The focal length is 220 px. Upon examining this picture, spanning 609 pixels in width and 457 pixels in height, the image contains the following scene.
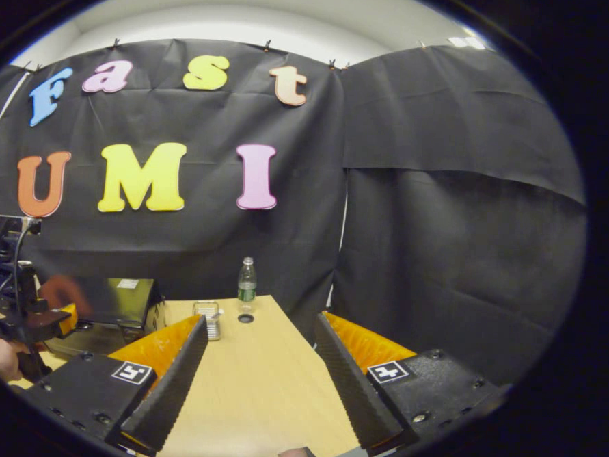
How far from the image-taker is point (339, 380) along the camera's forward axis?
8.9 centimetres

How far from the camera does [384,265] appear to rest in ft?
2.879

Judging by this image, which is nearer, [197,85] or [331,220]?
[197,85]

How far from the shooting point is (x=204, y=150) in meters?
0.765

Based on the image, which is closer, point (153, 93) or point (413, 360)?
point (413, 360)

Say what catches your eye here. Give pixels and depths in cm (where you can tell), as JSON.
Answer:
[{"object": "oven", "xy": [114, 304], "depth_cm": 31.7}, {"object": "small wire basket", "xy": [211, 317]}, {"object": "wooden table", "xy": [258, 379], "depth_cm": 39.4}]

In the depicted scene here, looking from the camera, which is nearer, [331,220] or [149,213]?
[149,213]

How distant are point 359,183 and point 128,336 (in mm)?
1084

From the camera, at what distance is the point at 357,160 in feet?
3.341

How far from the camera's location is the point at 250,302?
0.724m

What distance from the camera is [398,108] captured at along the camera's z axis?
0.788 m

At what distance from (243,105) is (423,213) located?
903 mm

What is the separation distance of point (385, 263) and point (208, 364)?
2.519 feet

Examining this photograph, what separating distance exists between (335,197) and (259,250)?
0.479 metres

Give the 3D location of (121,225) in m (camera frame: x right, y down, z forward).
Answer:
(-0.690, -0.019, 0.619)

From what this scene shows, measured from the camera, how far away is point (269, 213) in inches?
37.05

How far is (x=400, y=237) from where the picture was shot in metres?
0.819

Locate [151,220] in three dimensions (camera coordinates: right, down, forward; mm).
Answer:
(-578, -38, 687)
